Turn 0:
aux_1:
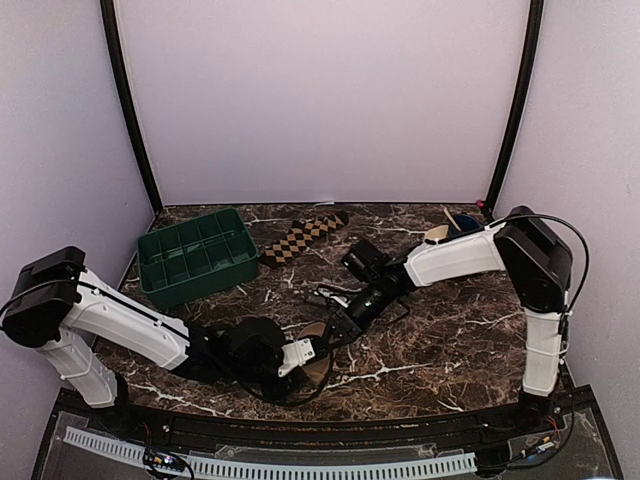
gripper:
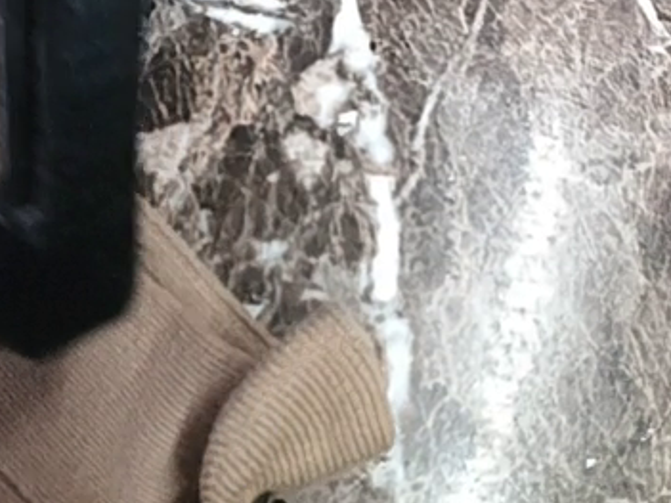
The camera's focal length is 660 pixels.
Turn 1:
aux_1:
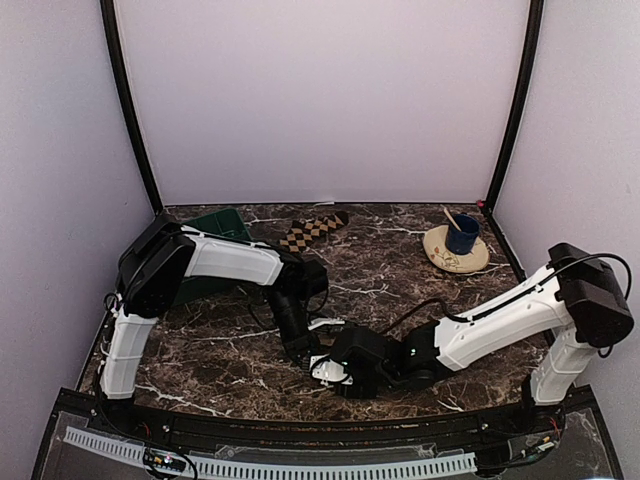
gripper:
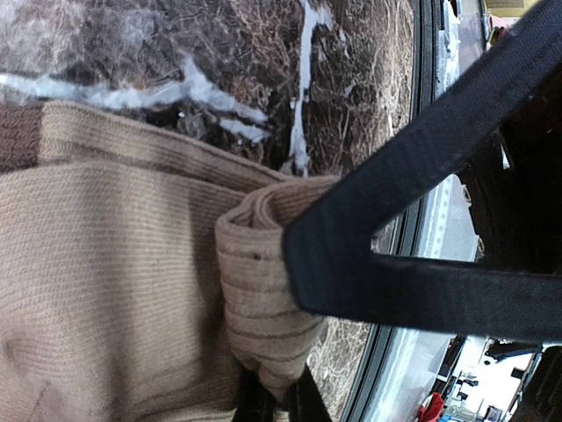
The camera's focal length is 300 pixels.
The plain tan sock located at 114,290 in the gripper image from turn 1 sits 5.0 cm from the camera.
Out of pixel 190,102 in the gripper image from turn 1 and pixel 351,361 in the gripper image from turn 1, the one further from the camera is pixel 351,361 in the gripper image from turn 1.
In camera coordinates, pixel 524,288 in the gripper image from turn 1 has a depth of 3.9 cm.
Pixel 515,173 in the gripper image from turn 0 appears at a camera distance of 12.8 cm.
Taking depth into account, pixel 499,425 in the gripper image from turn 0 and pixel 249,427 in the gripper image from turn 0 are 5.1 cm apart.
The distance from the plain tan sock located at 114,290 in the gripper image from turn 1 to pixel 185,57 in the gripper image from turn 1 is 5.4 cm.
